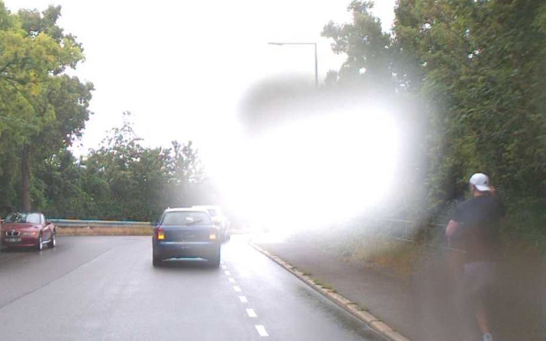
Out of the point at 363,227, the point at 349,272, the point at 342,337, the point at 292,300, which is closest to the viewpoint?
the point at 342,337

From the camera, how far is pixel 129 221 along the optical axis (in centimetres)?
5890

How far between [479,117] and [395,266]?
27.2 ft

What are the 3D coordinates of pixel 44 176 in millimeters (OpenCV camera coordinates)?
(-12897, 287, 53317)

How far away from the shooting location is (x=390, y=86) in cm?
2225

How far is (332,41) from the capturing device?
22070mm

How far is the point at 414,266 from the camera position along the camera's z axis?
2071cm

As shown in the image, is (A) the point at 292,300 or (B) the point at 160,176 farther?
(B) the point at 160,176

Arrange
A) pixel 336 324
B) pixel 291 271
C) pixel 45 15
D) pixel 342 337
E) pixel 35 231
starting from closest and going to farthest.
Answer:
pixel 342 337 < pixel 336 324 < pixel 291 271 < pixel 35 231 < pixel 45 15

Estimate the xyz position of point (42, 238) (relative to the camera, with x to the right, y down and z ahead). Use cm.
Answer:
(-783, 219, 3197)

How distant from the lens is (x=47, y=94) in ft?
130

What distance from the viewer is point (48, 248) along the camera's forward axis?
33750 millimetres

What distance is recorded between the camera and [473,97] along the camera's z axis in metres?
14.8

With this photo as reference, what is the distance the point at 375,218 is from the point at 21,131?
44.3ft

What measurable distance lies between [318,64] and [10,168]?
51.4ft

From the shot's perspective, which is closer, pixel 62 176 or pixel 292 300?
pixel 292 300

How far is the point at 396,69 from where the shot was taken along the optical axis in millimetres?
21632

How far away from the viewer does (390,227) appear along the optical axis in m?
26.2

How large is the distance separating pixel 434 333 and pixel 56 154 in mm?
41799

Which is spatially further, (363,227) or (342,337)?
(363,227)

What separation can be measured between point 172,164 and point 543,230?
48.3 m

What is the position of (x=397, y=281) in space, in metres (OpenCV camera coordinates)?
(2.38, 2.03, 18.50)

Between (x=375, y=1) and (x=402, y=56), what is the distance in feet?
6.09
